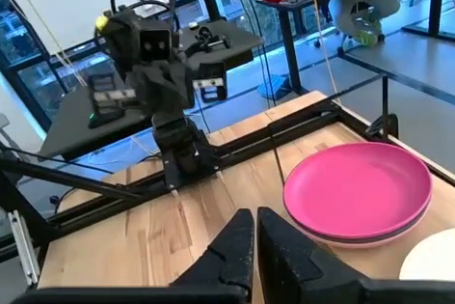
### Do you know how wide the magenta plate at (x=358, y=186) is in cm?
19

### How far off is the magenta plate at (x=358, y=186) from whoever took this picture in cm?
46

